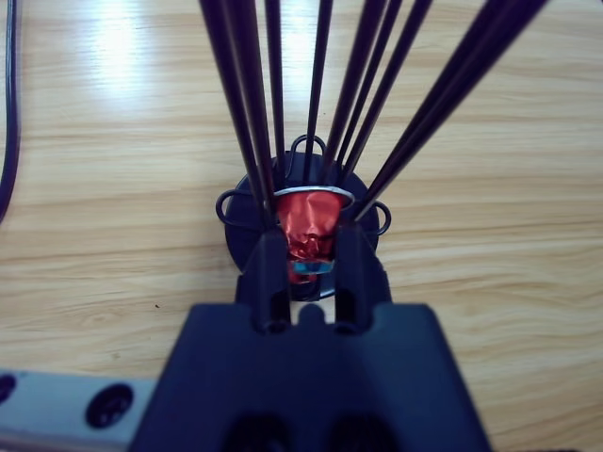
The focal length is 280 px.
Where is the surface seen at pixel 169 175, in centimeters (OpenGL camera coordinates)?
(-10.2, 4.6, -20.3)

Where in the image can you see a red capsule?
(308, 227)

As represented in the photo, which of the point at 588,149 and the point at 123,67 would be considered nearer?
the point at 123,67

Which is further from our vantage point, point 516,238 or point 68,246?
point 516,238

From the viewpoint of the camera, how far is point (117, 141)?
0.205m

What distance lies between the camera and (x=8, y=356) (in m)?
0.166

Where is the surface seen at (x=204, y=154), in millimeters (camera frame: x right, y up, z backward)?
(-78, 63, -210)

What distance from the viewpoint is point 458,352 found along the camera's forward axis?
196 millimetres

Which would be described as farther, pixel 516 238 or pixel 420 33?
pixel 420 33

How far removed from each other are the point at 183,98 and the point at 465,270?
255 mm

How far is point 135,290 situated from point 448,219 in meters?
0.230

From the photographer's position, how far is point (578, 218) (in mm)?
231

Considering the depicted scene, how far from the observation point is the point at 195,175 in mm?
205

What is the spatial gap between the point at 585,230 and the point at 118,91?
1.296ft

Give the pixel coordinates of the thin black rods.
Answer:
[318, 70]

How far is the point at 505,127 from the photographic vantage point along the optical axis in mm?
244

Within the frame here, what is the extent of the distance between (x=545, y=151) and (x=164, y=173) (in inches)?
12.53

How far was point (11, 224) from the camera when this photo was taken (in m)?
0.184

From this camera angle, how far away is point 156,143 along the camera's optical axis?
208 millimetres
